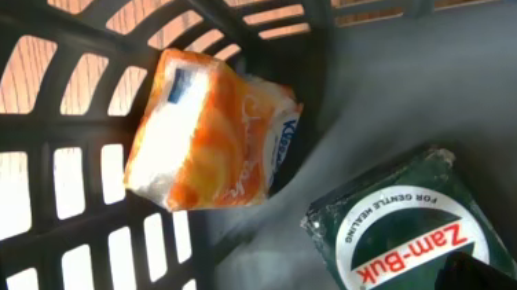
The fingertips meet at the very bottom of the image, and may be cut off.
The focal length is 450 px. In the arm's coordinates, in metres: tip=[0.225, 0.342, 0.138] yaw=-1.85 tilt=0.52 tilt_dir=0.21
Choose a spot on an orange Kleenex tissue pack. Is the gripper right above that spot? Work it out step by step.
Orange Kleenex tissue pack: at (219, 123)
Spot straight below the gripper: (280, 196)
Error right in the picture ≈ -0.013 m
Error up in the picture ≈ 0.034 m
Picture right, in the arm's axes = (cos(yaw), sin(yaw)) = (cos(-1.85), sin(-1.85)) = (-0.276, -0.961)
Picture up, in the arm's axes = (-sin(yaw), cos(yaw)) = (0.961, -0.276)
Move = error right * picture right + error up * picture up = -0.013 * (-0.276, -0.961) + 0.034 * (0.961, -0.276) = (0.036, 0.003) m
Target = tip + move = (0.225, 0.342) + (0.036, 0.003) = (0.261, 0.345) m
Distance to move = sqrt(0.036^2 + 0.003^2) = 0.036 m
Lined up (within 0.02 m)? 0.036 >= 0.02, so no
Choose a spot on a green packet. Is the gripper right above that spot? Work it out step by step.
Green packet: at (402, 217)
Spot straight below the gripper: (280, 196)
Error right in the picture ≈ 0.050 m
Error up in the picture ≈ -0.002 m
Picture right, in the arm's axes = (cos(yaw), sin(yaw)) = (cos(-1.85), sin(-1.85)) = (-0.276, -0.961)
Picture up, in the arm's axes = (-sin(yaw), cos(yaw)) = (0.961, -0.276)
Move = error right * picture right + error up * picture up = 0.050 * (-0.276, -0.961) + (-0.002) * (0.961, -0.276) = (-0.016, -0.047) m
Target = tip + move = (0.225, 0.342) + (-0.016, -0.047) = (0.209, 0.295) m
Distance to move = sqrt((-0.016)^2 + (-0.047)^2) = 0.050 m
Lined up (within 0.02 m)? 0.050 >= 0.02, so no
